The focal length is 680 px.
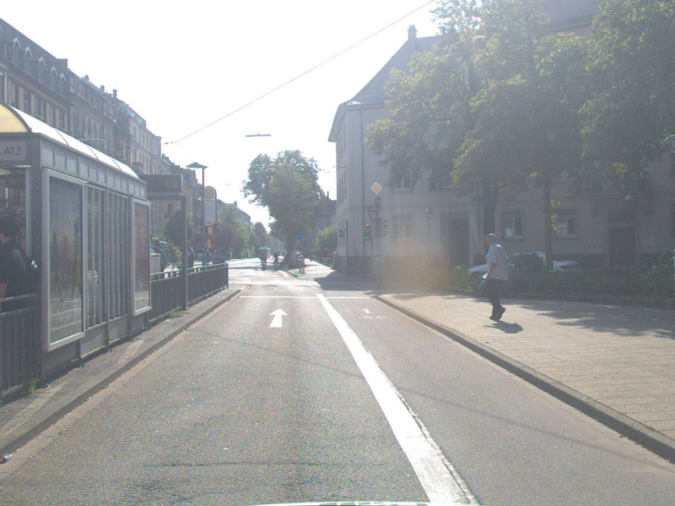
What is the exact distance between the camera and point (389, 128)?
36.9 m

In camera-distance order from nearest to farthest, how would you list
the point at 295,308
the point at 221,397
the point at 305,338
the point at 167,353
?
the point at 221,397 → the point at 167,353 → the point at 305,338 → the point at 295,308

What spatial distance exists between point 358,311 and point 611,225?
23567 mm

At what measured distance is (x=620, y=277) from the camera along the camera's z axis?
17167mm

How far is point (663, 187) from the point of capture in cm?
3500

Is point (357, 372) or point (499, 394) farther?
point (357, 372)

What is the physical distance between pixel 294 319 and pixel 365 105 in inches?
1139

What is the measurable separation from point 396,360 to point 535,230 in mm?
31312

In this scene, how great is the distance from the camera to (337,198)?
54898 millimetres

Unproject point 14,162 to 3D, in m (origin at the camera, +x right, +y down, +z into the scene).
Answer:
(-3.37, -0.91, 7.11)

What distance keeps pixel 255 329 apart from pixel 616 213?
97.5 feet

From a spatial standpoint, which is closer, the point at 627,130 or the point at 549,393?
the point at 549,393

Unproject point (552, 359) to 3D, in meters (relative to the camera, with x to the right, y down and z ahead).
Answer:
(2.90, 1.37, 9.19)

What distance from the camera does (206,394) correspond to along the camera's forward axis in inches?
294

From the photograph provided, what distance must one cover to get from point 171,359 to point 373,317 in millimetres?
7487

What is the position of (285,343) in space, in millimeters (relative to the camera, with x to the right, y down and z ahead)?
(-890, 1467, 11624)

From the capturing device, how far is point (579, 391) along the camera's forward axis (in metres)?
7.25

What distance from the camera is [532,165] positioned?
24.0m

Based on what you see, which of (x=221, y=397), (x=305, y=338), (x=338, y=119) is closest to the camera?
(x=221, y=397)

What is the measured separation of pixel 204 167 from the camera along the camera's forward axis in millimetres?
21472

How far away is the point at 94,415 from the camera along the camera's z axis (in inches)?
253

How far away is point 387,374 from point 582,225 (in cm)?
3203

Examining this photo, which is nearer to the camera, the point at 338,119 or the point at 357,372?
the point at 357,372
